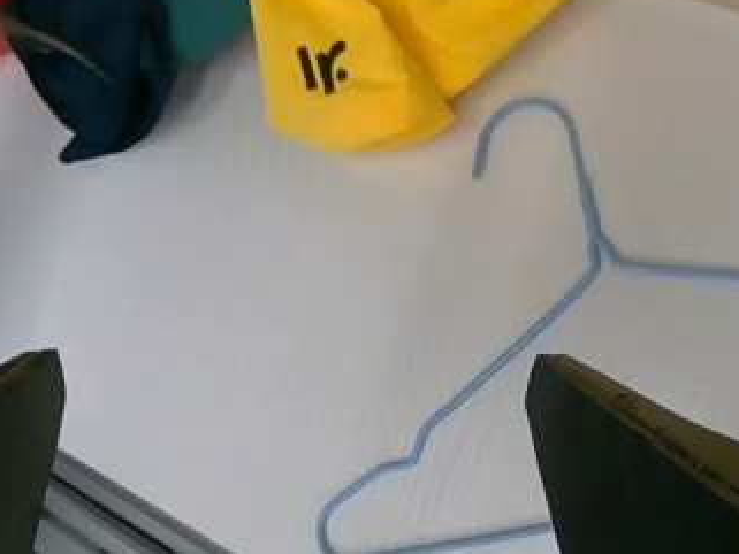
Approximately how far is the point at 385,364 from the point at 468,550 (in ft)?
0.368

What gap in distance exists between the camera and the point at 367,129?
503 millimetres

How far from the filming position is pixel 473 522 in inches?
19.53

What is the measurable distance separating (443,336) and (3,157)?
1.341 feet

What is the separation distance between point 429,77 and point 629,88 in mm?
108

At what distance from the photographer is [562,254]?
493 mm

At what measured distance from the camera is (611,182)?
0.488m

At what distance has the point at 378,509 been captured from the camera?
52.0cm

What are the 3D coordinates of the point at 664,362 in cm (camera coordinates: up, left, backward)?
(-4.2, -14.8, -46.5)

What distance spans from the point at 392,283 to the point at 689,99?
0.627ft

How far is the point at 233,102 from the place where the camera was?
0.604 m

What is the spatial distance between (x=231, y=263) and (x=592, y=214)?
0.234 meters

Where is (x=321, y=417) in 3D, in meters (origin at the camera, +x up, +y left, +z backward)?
(-0.084, 0.030, -0.544)

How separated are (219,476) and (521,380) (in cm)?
20.6

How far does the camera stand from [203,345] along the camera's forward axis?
588 mm

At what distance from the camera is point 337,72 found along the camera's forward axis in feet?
1.608

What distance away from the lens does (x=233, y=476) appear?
0.566 metres

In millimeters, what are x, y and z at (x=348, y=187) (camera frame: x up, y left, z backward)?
(57, 14, -556)
